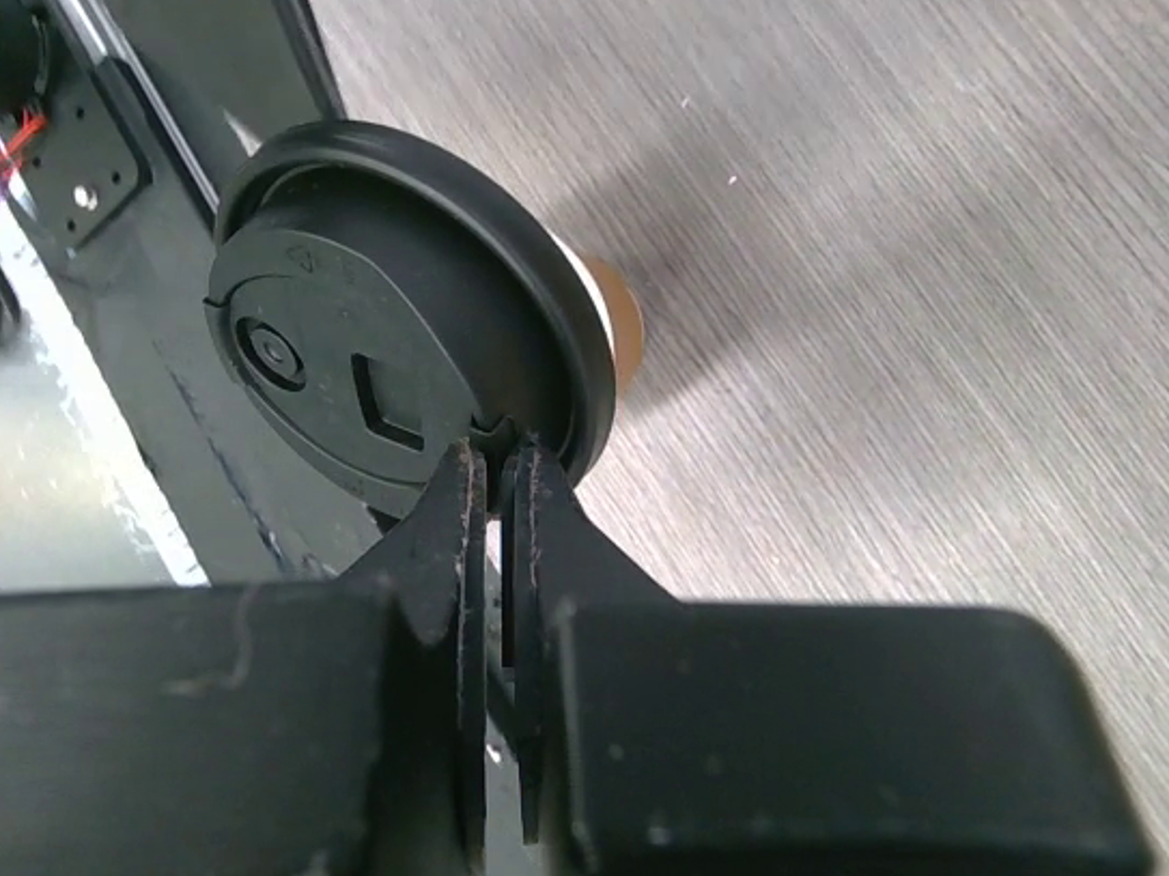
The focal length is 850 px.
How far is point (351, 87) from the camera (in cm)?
37.1
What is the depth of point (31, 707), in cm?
3.2
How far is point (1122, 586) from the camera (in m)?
0.277
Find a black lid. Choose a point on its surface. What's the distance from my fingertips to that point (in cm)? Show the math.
Where the fingertips would meet: pixel (508, 467), depth ~ 14.9 cm
Black lid: pixel (395, 306), depth ~ 13.3 cm
Ahead = object depth - fingertip depth = 13.3 - 14.9 = -1.6 cm
Right of the fingertips ~ -1.7 cm
Down from the fingertips ~ -2.7 cm
Straight-line distance = sqrt(ahead**2 + right**2 + down**2) = sqrt((-1.6)**2 + (-1.7)**2 + (-2.7)**2) = 3.6 cm
